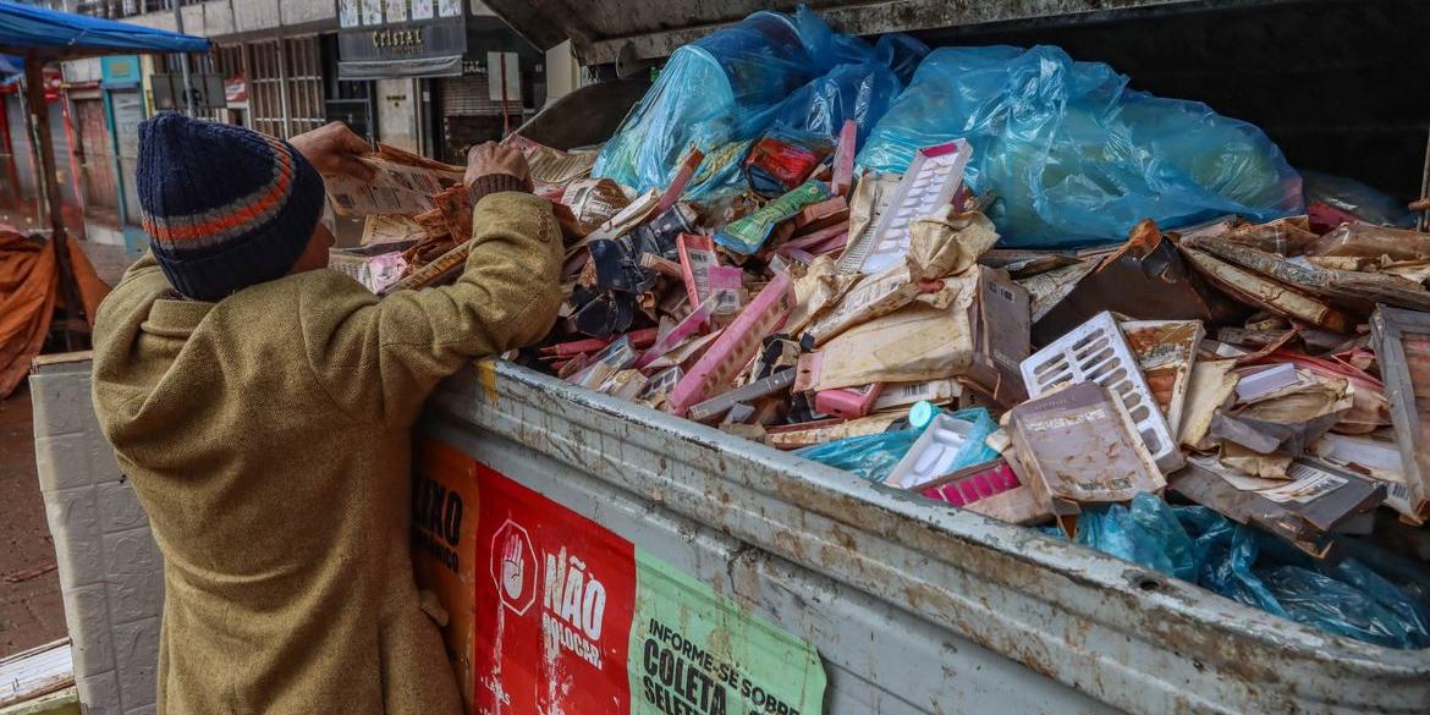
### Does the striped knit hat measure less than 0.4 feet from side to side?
No

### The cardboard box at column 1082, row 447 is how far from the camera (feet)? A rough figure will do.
Approximately 5 feet.

